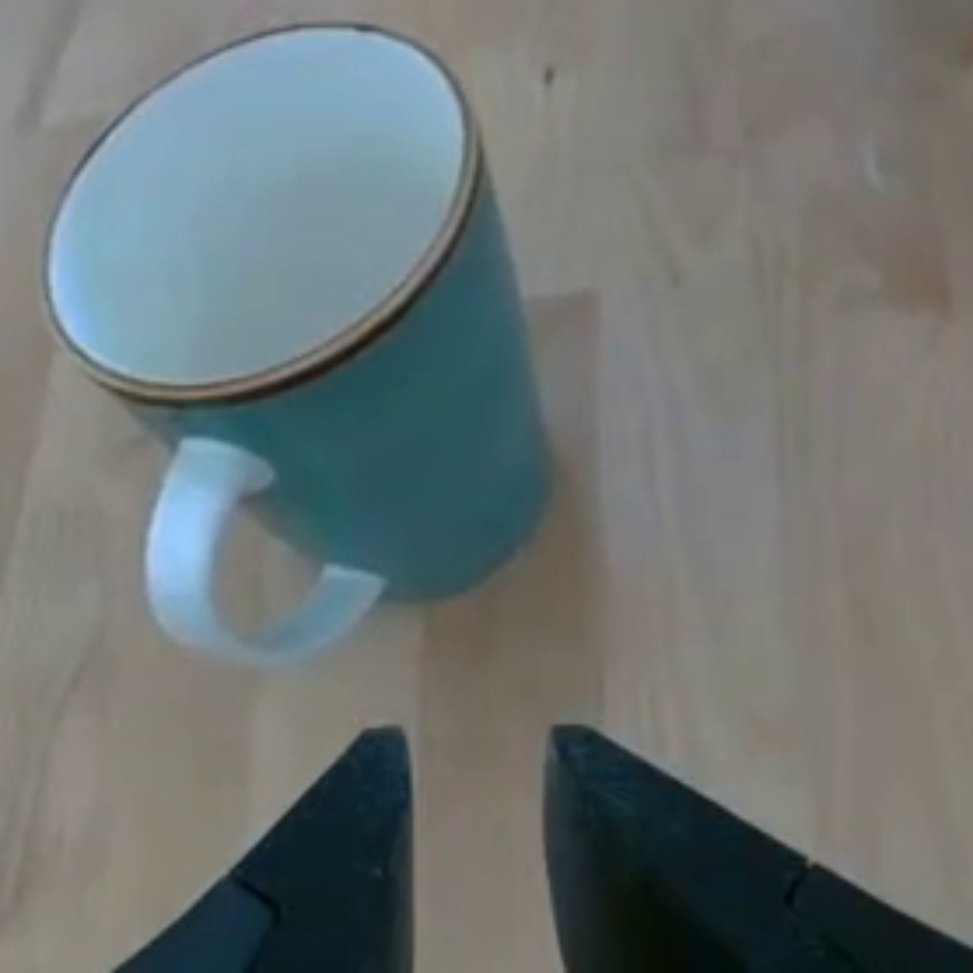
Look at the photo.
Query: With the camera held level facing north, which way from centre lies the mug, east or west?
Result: west
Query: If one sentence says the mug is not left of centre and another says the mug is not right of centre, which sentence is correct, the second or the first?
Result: the second
